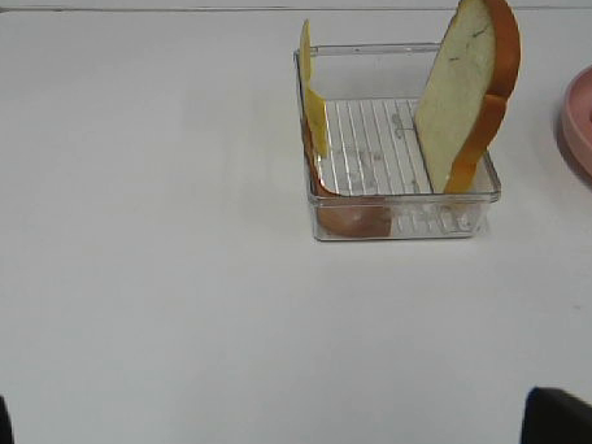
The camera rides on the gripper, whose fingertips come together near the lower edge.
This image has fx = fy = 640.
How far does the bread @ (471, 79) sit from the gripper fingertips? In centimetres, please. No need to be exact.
39 cm
